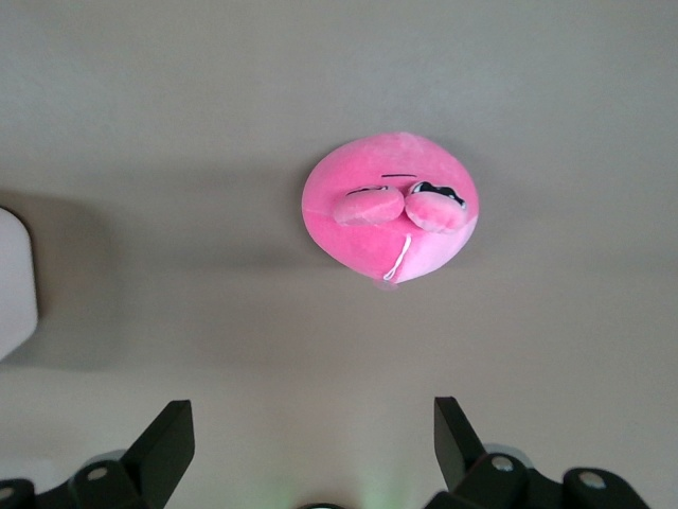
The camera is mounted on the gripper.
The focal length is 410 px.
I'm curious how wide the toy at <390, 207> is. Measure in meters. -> 0.163
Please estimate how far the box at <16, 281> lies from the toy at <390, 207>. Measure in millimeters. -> 471
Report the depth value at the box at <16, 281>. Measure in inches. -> 19.5
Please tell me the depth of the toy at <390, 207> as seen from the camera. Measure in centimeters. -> 33.3
